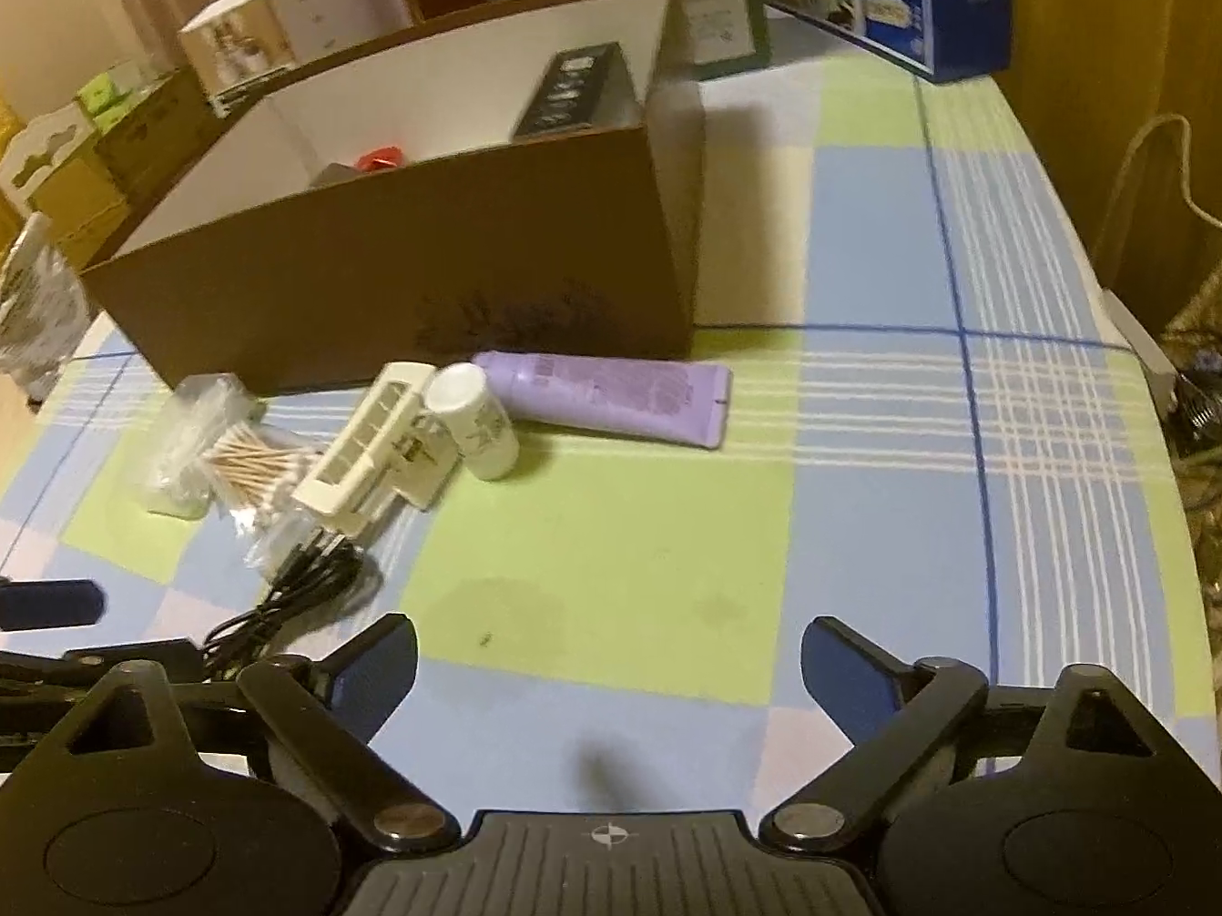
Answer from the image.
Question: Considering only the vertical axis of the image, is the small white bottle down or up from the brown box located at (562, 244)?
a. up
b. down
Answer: b. down

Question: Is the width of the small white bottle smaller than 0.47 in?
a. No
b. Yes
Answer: a. No

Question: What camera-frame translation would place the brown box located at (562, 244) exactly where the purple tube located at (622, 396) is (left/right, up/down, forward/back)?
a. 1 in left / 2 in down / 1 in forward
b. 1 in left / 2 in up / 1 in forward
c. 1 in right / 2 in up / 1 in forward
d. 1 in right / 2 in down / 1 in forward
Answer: d. 1 in right / 2 in down / 1 in forward

